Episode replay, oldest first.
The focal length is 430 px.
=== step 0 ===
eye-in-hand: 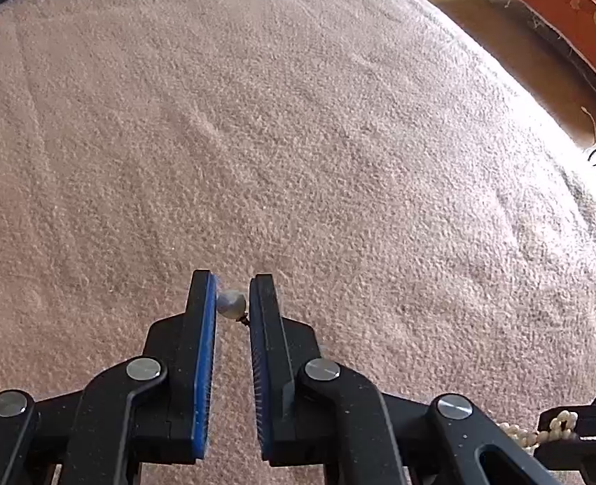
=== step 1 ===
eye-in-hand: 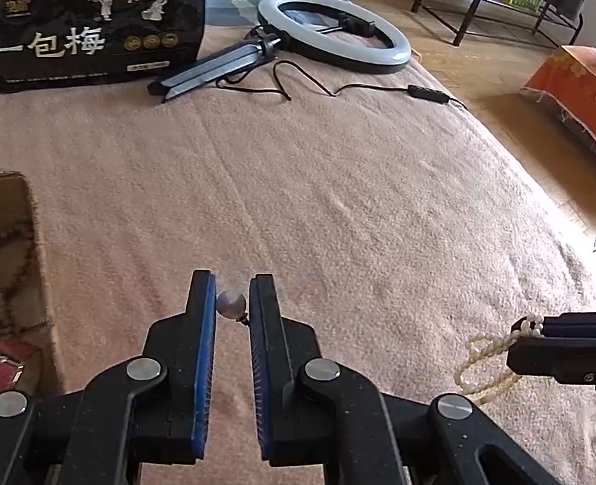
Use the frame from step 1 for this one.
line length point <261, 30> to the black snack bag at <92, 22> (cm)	28.5
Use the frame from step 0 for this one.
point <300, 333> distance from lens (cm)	9.9
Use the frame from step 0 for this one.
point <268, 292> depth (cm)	11.3
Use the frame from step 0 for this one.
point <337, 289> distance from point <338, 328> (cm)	1.9
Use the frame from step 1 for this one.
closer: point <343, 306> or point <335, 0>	point <343, 306>
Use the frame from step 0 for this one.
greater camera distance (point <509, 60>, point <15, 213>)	point <509, 60>
